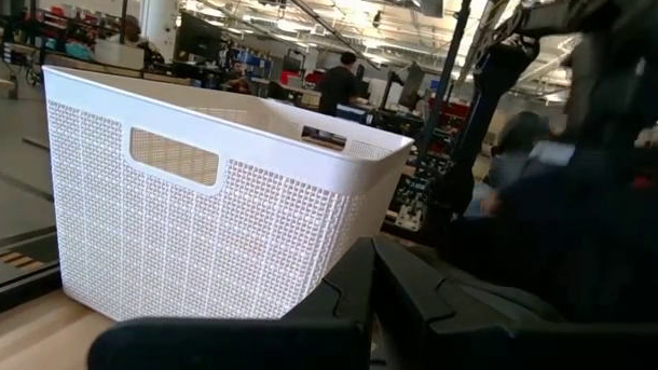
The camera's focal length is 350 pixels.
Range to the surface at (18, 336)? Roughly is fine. 0.3 m
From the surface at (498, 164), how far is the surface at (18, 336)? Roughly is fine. 0.5 m
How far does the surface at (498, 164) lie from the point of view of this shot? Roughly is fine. 0.4 m
